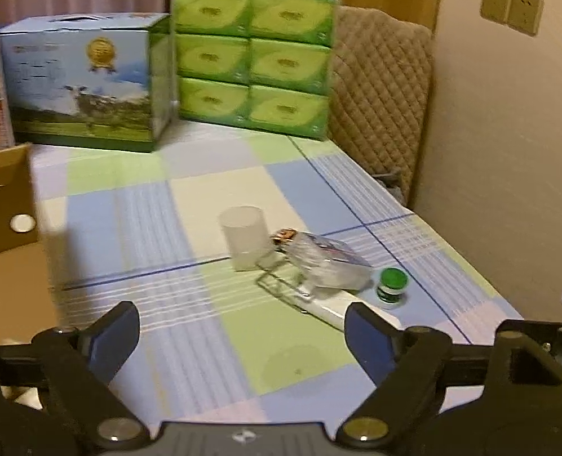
Which of point x=317, y=390 and point x=440, y=272 is the camera farther from? Answer: Point x=440, y=272
Which of point x=83, y=259 and point x=268, y=209 is the camera farther from? Answer: Point x=268, y=209
Which of point x=194, y=116 and point x=78, y=112 is the camera farther from? Answer: Point x=194, y=116
Depth to point x=76, y=185, please. In mm, please. No need to be exact. Say it as you would aloud. Answer: Five hundred forty-five millimetres
distance point x=78, y=112 and point x=440, y=272
In mm, please. No need to be exact. Say it as you would aloud. Answer: Five hundred sixty-nine millimetres
What's the spatial distance between point x=83, y=259 and point x=268, y=209 (mm)? No need to be exact. Say it as you would aloud. Answer: Two hundred forty-three millimetres
Tell me the distance between point x=317, y=390 and point x=76, y=185. In mm, please. No need to be exact. Say it as you would aloud. Answer: Four hundred twenty-seven millimetres
